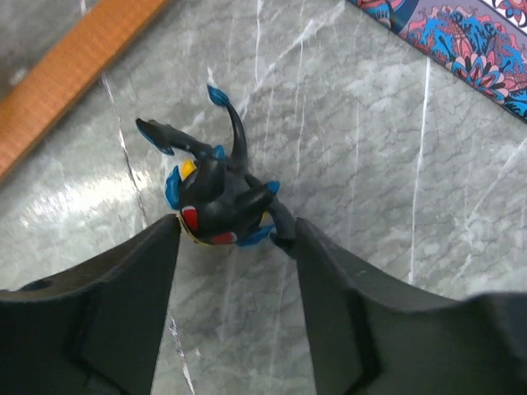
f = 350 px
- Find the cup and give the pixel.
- Cup not found.
